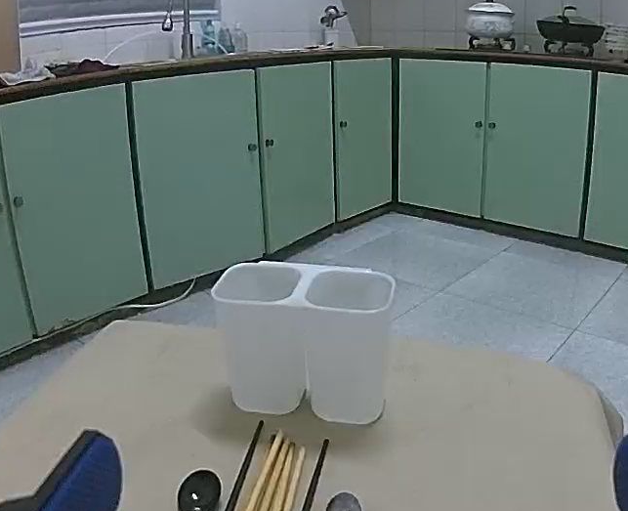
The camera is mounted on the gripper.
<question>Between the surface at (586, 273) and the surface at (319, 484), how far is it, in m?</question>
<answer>approx. 1.93 m</answer>
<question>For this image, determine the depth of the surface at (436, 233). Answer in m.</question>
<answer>approx. 2.56 m</answer>
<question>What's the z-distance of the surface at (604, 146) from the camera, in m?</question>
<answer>approx. 2.08 m</answer>
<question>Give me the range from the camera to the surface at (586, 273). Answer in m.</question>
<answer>approx. 2.09 m</answer>
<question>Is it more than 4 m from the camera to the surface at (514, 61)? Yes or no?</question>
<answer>no</answer>
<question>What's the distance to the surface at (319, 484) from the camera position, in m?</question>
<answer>approx. 0.45 m</answer>
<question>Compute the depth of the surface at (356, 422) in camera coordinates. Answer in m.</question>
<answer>approx. 0.52 m</answer>
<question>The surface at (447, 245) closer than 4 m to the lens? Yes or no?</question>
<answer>yes</answer>
